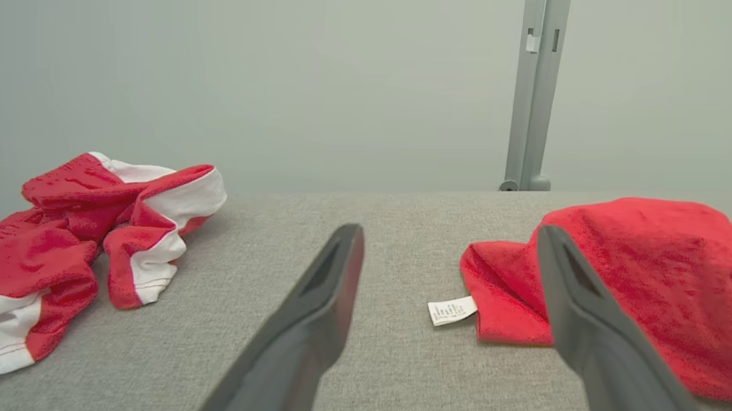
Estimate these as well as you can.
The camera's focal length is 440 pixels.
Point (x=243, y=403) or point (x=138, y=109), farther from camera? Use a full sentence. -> Comparing how far point (x=243, y=403) and point (x=138, y=109) are from the camera, the farther is point (x=138, y=109).
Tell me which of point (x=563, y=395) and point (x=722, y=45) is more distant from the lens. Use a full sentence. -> For point (x=563, y=395) versus point (x=722, y=45), the deeper object is point (x=722, y=45).
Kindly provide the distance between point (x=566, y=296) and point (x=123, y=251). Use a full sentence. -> Between point (x=566, y=296) and point (x=123, y=251), the distance is 0.298 m.
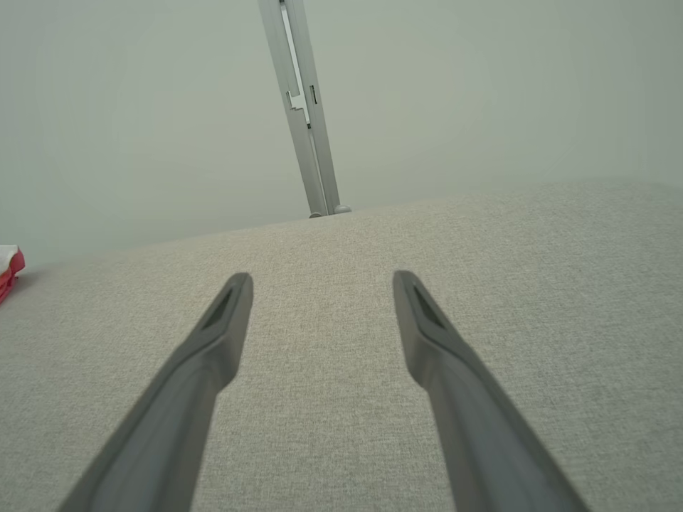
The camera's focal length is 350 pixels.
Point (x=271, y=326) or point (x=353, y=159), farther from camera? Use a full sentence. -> Comparing how far point (x=271, y=326) and point (x=353, y=159) are from the camera, the farther is point (x=353, y=159).
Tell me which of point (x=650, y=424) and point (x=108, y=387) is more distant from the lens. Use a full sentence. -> For point (x=650, y=424) versus point (x=108, y=387), the deeper object is point (x=108, y=387).
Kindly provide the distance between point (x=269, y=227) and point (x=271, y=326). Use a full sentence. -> Between point (x=269, y=227) and point (x=271, y=326), the distance is 0.198 m.
